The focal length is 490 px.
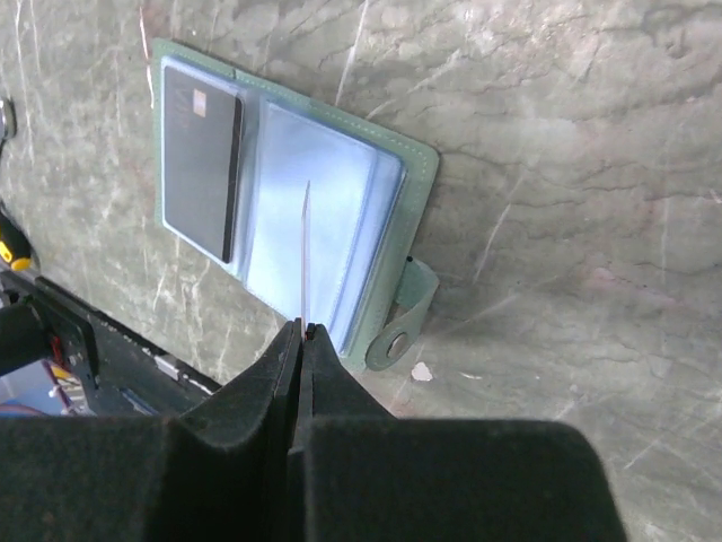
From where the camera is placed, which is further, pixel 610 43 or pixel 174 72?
pixel 174 72

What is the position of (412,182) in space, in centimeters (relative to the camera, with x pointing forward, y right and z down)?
(17.8, 1.8, -3.2)

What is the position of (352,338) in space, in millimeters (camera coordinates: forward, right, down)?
(213, -4, 29)

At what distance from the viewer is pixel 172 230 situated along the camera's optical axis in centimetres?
26.7

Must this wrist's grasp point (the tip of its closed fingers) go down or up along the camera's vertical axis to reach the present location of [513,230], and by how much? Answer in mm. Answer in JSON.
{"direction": "up", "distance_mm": 31}

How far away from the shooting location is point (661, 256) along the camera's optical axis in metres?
0.140

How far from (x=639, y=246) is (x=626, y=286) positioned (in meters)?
0.013

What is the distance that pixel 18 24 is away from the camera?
323mm

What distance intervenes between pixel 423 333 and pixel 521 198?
0.068 metres

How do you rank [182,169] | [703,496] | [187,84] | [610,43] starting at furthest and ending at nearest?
[182,169], [187,84], [703,496], [610,43]

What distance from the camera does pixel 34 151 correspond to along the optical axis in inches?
14.77

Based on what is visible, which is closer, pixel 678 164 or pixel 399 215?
pixel 678 164

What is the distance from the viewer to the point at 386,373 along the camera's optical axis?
0.715 ft

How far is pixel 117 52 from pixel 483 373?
25.3cm

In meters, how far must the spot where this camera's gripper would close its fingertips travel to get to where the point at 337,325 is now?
0.066

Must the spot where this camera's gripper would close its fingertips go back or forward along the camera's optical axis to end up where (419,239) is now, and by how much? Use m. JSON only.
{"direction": "forward", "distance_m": 0.037}

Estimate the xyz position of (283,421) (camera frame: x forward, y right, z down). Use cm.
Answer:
(7.5, -1.2, 2.3)

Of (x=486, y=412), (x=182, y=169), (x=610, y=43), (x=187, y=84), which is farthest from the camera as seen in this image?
(x=182, y=169)

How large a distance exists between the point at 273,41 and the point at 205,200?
84mm

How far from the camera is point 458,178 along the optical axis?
6.61 inches

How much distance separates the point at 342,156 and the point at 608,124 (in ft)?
0.294

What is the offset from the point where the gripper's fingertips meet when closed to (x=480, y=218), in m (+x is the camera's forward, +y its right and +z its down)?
(0.020, 0.057, -0.036)

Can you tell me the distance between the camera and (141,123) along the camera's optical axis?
27.1cm

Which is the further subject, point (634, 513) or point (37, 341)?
point (37, 341)

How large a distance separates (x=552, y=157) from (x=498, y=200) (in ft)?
0.070

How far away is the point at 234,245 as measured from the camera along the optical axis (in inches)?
9.47

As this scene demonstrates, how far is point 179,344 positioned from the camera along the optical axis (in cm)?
32.8
